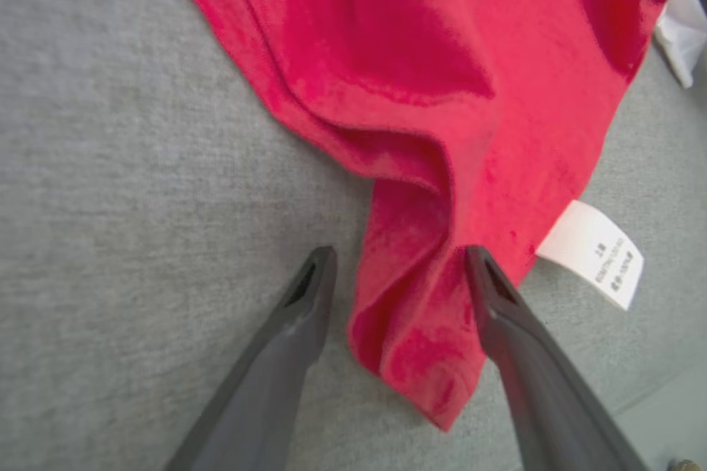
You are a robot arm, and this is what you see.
**What's the minimum gripper opening that fits around the white label located at column 591, row 254? Give it in cm.**
Approx. 3.2 centimetres

